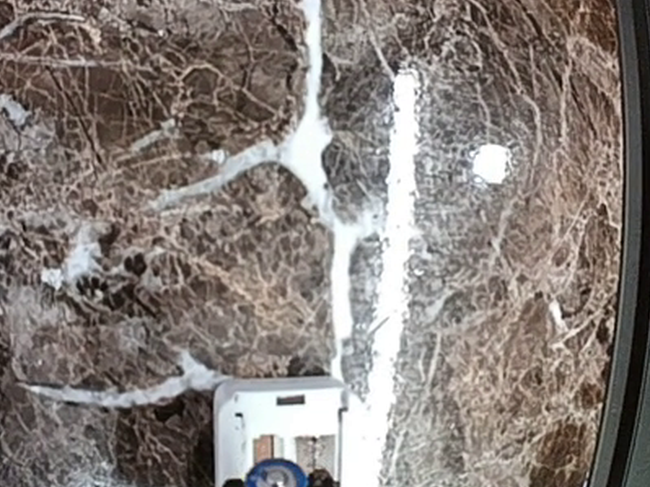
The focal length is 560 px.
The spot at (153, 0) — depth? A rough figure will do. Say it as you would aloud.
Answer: fourteen centimetres
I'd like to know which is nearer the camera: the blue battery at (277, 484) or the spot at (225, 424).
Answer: the blue battery at (277, 484)
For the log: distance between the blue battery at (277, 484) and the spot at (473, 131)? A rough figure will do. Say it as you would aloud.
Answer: twelve centimetres
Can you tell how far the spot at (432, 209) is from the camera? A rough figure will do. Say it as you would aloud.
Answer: sixteen centimetres
